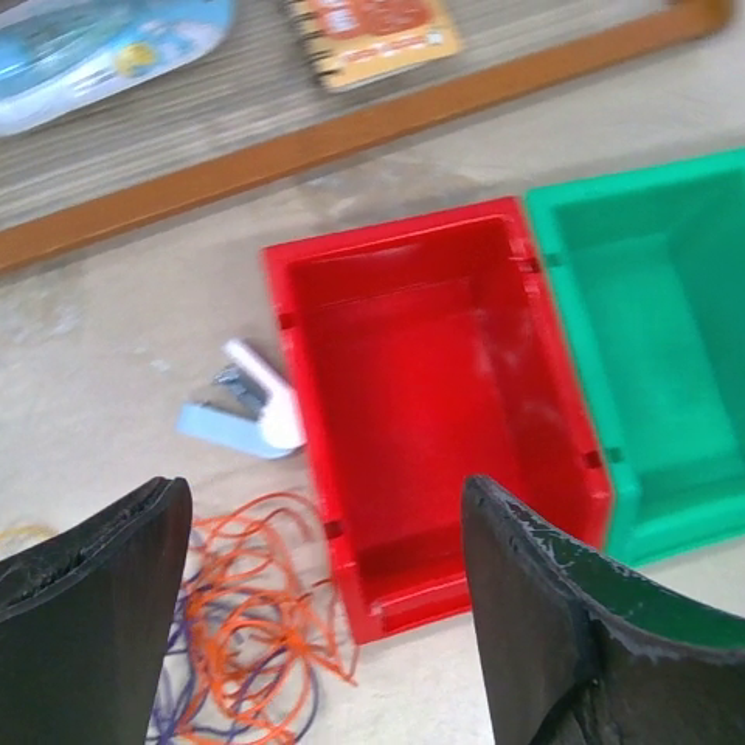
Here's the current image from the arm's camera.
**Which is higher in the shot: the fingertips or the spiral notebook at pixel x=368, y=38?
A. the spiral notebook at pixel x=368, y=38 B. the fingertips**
A. the spiral notebook at pixel x=368, y=38

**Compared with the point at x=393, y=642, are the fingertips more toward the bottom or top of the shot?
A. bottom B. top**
B. top

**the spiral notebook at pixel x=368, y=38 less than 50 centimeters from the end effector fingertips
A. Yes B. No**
A. Yes

